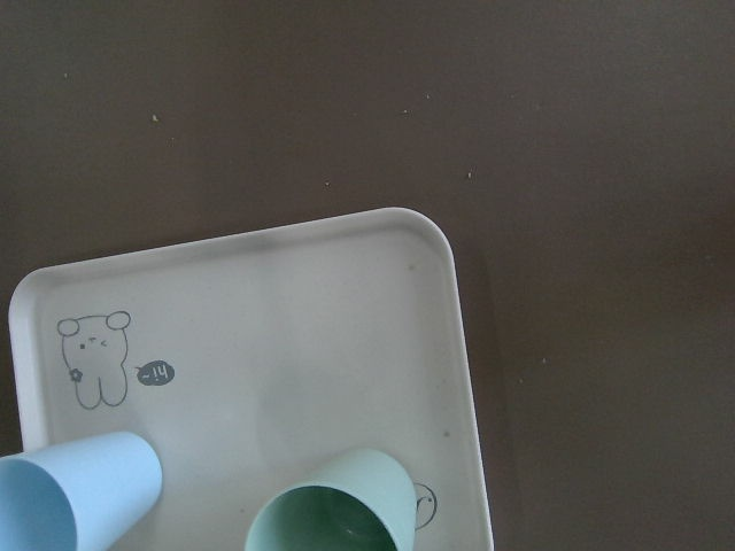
Estimate the distance between the camera and the spot at (272,35). Report lengths in centimetres.
=> about 32.8 centimetres
Give an estimate of the distance between the spot at (7,390) and the spot at (434,503). Report lengths in centimetres.
=> about 31.1 centimetres
Give me the range from the camera to the spot at (148,427). Report lengths in centimetres.
=> about 34.9 centimetres
For this image, determine the depth of the spot at (434,503). Report lengths in centimetres.
=> about 30.1 centimetres
How far is the spot at (107,280) from me, looking through this camera, in centimetres?
=> about 35.7 centimetres
In this picture, how far from the camera is the spot at (7,390), in centimetres?
=> about 38.0 centimetres
How far from the camera would you say the spot at (202,304) is, in centimetres?
=> about 33.8 centimetres
How far does the camera sit from the spot at (38,105), in centimetres?
=> about 37.3 centimetres
